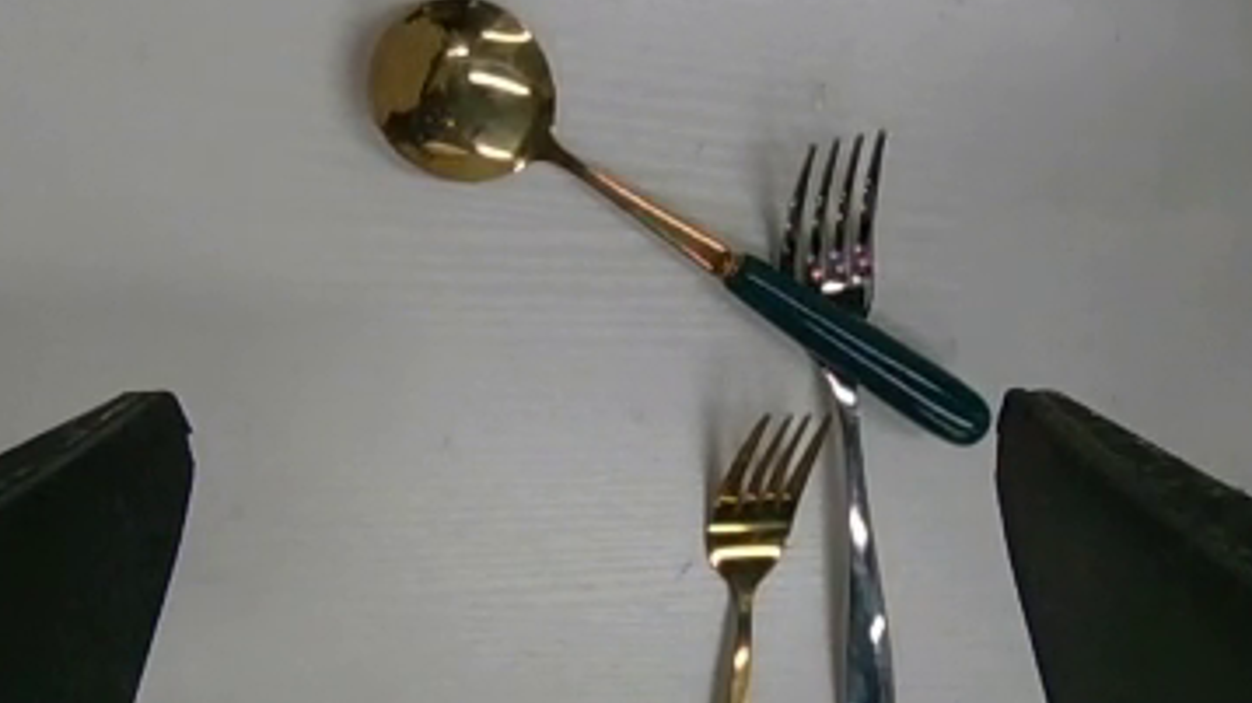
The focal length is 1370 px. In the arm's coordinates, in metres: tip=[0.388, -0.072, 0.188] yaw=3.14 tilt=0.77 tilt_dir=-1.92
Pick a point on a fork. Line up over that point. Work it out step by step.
Fork: pixel (753, 505)
Spot straight below the gripper: (373, 215)
Error right in the picture: about 0.094 m
Error up in the picture: about -0.081 m
Picture right, in the arm's axes = (cos(yaw), sin(yaw)) = (cos(3.14), sin(3.14)) = (-1.000, 0.002)
Picture up, in the arm's axes = (-sin(yaw), cos(yaw)) = (-0.002, -1.000)
Move = error right * picture right + error up * picture up = 0.094 * (-1.000, 0.002) + (-0.081) * (-0.002, -1.000) = (-0.094, 0.081) m
New position = tip + move = (0.388, -0.072) + (-0.094, 0.081) = (0.294, 0.009) m
Length of the move = sqrt((-0.094)^2 + 0.081^2) = 0.124 m
Lined up to begin with (within 0.02 m)? 0.124 >= 0.02, so no
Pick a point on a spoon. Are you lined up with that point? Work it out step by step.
Spoon: pixel (459, 75)
Spot straight below the gripper: (373, 215)
Error right in the picture: about 0.018 m
Error up in the picture: about 0.031 m
Picture right, in the arm's axes = (cos(yaw), sin(yaw)) = (cos(3.14), sin(3.14)) = (-1.000, 0.002)
Picture up, in the arm's axes = (-sin(yaw), cos(yaw)) = (-0.002, -1.000)
Move = error right * picture right + error up * picture up = 0.018 * (-1.000, 0.002) + 0.031 * (-0.002, -1.000) = (-0.018, -0.031) m
New position = tip + move = (0.388, -0.072) + (-0.018, -0.031) = (0.370, -0.103) m
Length of the move = sqrt((-0.018)^2 + (-0.031)^2) = 0.036 m
Lined up (within 0.02 m)? 0.036 >= 0.02, so no
